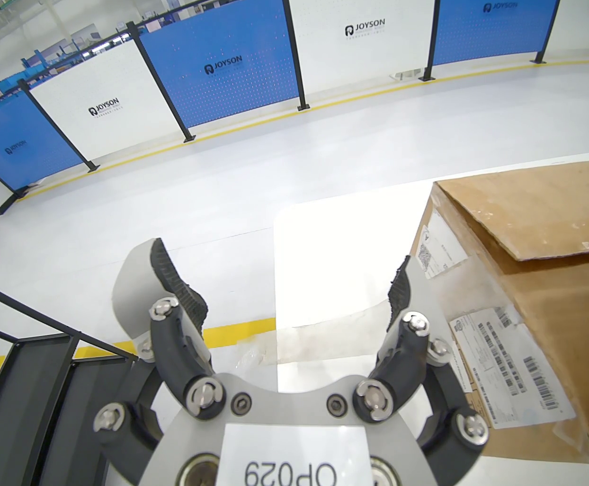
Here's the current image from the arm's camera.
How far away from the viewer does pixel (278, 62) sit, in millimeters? About 2214 millimeters.
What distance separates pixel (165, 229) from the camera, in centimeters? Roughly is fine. It's 161 centimeters away.
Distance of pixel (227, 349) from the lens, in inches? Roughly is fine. Pixel (227, 349) sits about 39 inches away.
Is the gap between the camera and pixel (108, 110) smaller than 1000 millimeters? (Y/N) N.
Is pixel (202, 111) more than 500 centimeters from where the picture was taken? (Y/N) N.
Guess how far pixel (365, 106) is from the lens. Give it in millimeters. It's roughly 2277 millimeters from the lens.
